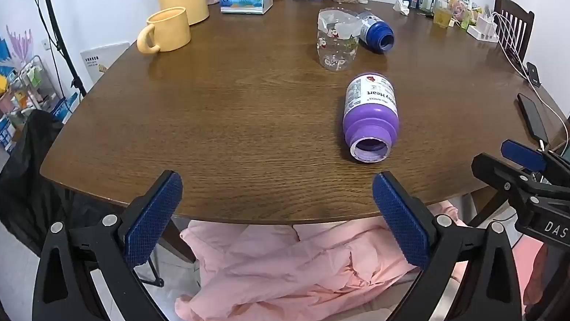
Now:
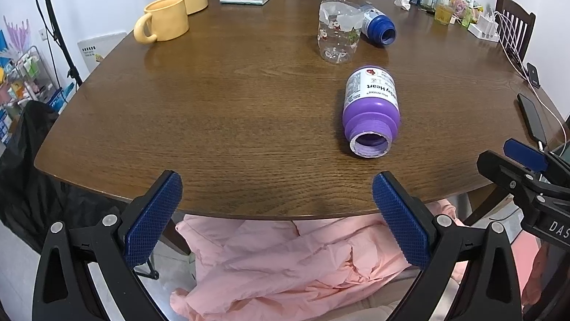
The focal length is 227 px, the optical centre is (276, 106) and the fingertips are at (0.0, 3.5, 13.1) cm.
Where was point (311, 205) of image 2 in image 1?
[312, 209]
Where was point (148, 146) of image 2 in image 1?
[153, 154]
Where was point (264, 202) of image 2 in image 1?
[266, 207]
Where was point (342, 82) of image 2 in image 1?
[342, 89]
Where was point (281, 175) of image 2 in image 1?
[283, 180]
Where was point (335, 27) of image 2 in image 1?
[334, 35]
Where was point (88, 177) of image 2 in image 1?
[93, 185]
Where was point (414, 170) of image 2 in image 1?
[413, 173]
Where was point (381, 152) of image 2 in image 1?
[380, 157]
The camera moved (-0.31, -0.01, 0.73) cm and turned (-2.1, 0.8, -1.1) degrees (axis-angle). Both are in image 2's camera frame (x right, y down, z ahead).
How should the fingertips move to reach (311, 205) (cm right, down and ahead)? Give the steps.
Same point in image 1: (312, 209)
Lens distortion: small
Corrected for the turn = (312, 209) rotated by (2.1, -0.8, 1.1) degrees = (306, 200)
Parallax in x = 306 - 311 = -5 px, too small to triangulate
Depth by eye ≈ 19.3 cm
Right of the camera ≈ 3.2 cm
Down from the camera ≈ 9.1 cm
From the fingertips = (right, down, depth) - fingertips = (3.2, 9.1, 19.3) - (0.0, 3.5, 13.1) = (3.2, 5.6, 6.2) cm
Between the fingers? no
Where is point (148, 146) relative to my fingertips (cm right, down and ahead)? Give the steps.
Same point in image 1: (153, 154)
Lens distortion: too large to triangulate
Depth by eye ≈ 23.6 cm
Right of the camera ≈ -15.3 cm
Down from the camera ≈ 4.8 cm
From the fingertips = (right, down, depth) - fingertips = (-15.3, 4.8, 23.6) - (0.0, 3.5, 13.1) = (-15.3, 1.3, 10.5) cm
Between the fingers? no
